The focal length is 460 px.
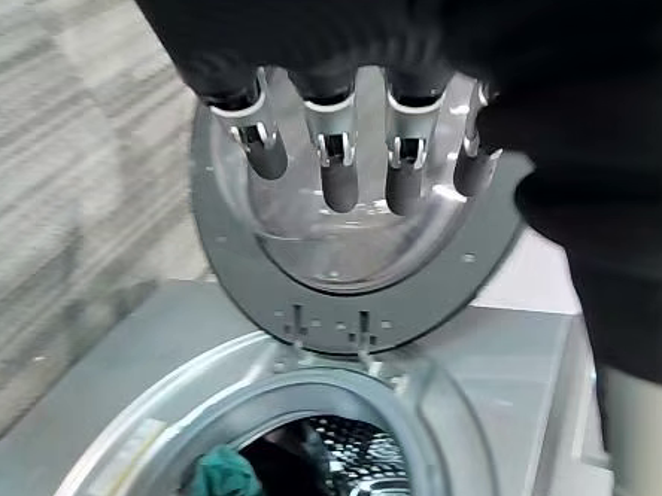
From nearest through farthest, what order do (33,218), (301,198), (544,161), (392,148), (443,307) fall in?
1. (544,161)
2. (392,148)
3. (443,307)
4. (301,198)
5. (33,218)

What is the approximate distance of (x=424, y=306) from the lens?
428 mm

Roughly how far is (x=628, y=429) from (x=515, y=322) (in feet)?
1.34

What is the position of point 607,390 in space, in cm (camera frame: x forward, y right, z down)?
(7.1, 4.5, 2.3)

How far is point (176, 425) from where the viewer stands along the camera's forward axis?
0.52m

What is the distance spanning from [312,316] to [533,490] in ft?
0.87

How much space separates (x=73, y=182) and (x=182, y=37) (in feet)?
2.14

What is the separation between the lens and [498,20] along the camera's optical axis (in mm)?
56

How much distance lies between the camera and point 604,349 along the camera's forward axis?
0.07m

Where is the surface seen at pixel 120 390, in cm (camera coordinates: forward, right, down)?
(56.1, -24.4, 16.8)

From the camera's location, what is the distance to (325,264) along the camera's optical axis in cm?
48.5

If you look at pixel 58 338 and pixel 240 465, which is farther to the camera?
pixel 58 338

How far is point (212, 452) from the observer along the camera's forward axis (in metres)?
0.51

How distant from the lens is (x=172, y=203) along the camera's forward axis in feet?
2.56

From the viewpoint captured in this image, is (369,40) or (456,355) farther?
(456,355)

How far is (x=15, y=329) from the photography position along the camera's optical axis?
2.008 ft

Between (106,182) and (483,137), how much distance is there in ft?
2.34

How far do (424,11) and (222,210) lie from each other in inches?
19.55

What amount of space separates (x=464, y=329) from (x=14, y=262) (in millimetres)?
542

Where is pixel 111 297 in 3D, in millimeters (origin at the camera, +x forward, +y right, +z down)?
(705, -315, 74)

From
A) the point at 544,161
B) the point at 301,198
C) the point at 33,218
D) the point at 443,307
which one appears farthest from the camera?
the point at 33,218

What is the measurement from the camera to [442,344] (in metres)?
0.46
